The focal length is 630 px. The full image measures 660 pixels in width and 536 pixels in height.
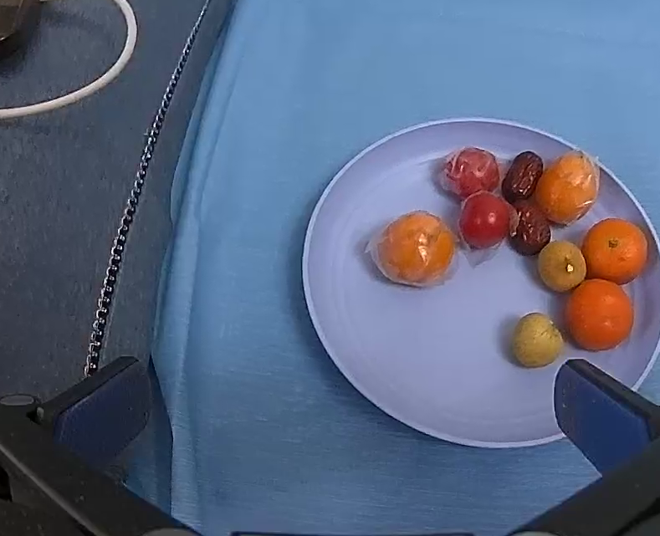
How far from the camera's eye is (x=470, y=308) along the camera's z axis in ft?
1.050

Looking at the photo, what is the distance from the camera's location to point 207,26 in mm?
406

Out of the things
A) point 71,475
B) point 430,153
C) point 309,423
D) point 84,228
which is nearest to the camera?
point 71,475

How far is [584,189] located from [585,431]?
9.06 inches

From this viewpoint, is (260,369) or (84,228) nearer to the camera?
(84,228)

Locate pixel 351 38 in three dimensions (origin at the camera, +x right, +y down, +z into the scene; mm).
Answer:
(15, -167, 431)

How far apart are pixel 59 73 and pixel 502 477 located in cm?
27.6

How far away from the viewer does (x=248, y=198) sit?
1.171ft

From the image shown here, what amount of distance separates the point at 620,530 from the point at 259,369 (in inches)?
10.11

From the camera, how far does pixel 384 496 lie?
0.280 meters

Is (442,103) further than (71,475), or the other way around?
(442,103)

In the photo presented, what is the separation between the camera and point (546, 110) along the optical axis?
1.284ft

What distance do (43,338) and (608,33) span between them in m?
0.438

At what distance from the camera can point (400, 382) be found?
0.300m

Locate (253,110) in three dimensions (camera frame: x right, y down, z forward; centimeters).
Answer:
(-4.9, -10.0, 38.9)

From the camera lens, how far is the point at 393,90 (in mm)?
404

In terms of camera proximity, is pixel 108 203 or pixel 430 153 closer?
pixel 108 203

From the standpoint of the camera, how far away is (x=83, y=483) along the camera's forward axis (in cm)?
7.4

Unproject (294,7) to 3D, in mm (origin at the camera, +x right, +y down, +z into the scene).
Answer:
(-29, -198, 446)

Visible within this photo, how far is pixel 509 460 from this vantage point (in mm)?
283

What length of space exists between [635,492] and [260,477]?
0.237 m

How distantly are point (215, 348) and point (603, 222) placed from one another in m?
0.216

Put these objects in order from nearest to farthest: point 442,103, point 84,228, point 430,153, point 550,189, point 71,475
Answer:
point 71,475 < point 84,228 < point 550,189 < point 430,153 < point 442,103
